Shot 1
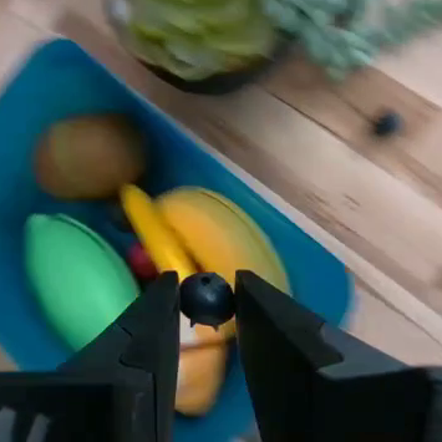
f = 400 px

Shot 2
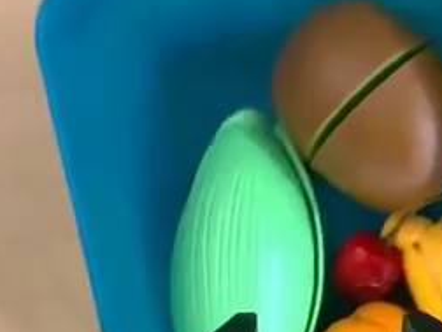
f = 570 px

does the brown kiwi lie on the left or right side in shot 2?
right

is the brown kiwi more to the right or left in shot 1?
left

